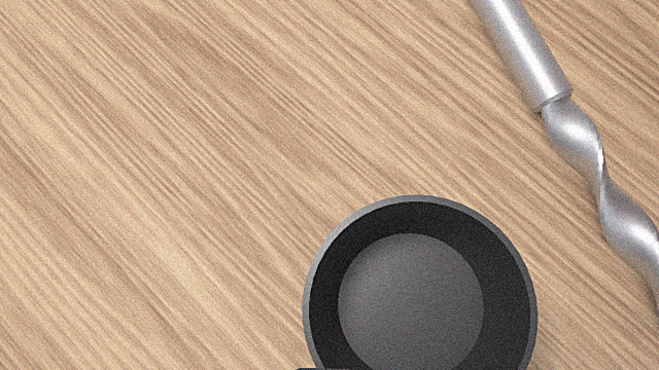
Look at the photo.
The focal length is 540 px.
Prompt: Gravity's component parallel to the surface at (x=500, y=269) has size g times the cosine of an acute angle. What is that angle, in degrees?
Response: ~8 deg

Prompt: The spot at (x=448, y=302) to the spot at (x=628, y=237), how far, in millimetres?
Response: ~50 mm

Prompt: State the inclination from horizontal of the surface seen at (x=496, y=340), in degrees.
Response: ~76 deg

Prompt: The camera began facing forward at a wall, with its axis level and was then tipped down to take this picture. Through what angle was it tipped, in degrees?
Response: ~78 deg

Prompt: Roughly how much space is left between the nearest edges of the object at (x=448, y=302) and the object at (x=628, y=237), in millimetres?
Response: ~33 mm

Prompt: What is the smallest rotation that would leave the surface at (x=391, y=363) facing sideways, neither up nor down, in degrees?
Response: ~90 deg

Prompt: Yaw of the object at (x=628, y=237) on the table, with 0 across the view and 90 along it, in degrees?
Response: ~65 deg

